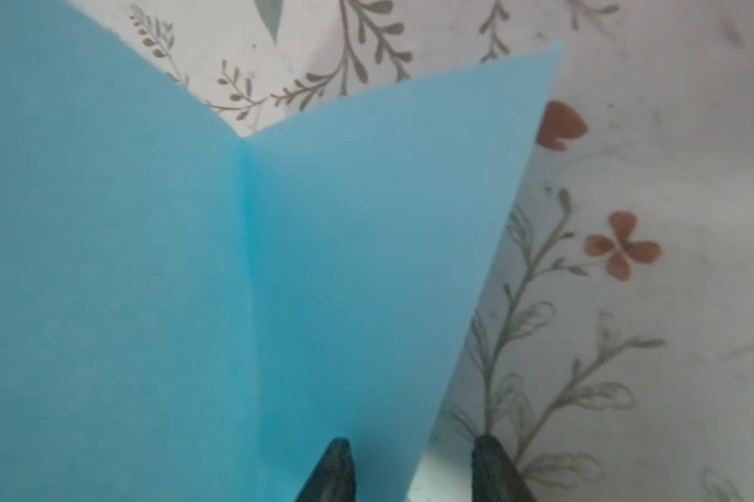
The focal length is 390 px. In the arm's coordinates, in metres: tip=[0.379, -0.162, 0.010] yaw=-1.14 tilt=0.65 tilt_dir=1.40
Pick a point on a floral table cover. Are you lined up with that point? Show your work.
Floral table cover: pixel (741, 194)
Spot straight below the gripper: (434, 442)
Error right in the image: about 0.059 m
Error up in the image: about 0.060 m
Image right, in the arm's axes = (cos(yaw), sin(yaw)) = (cos(-1.14), sin(-1.14)) = (0.418, -0.909)
Image up, in the arm's axes = (-sin(yaw), cos(yaw)) = (0.909, 0.418)
Move = error right * image right + error up * image up = 0.059 * (0.418, -0.909) + 0.060 * (0.909, 0.418) = (0.079, -0.029) m
Goal = tip + move = (0.379, -0.162) + (0.079, -0.029) = (0.458, -0.191) m
Distance to move = sqrt(0.079^2 + (-0.029)^2) = 0.084 m
Lined up (within 0.02 m)? 0.084 >= 0.02, so no
